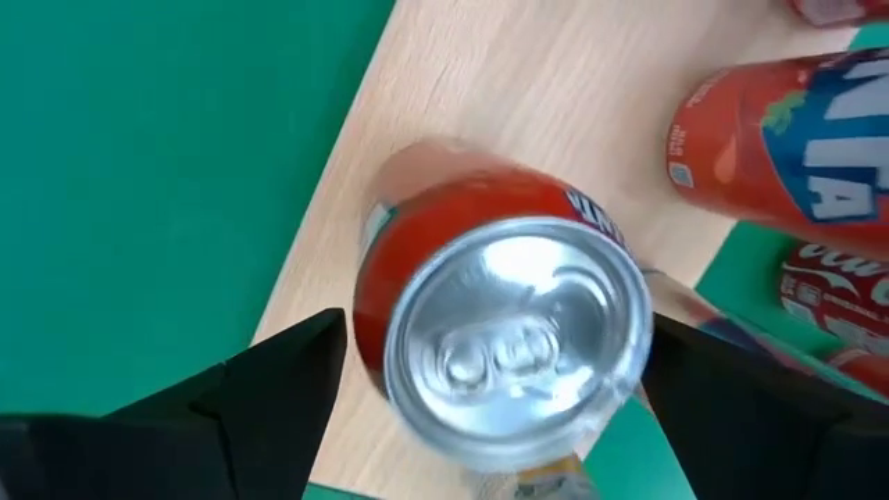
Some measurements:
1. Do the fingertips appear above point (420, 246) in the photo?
No.
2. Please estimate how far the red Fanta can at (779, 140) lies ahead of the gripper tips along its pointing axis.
5.4cm.
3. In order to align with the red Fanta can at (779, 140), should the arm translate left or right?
Right.
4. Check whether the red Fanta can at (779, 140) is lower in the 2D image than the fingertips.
No.
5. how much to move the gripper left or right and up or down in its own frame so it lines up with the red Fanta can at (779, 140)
Right by 9.7cm, then up by 3.9cm.
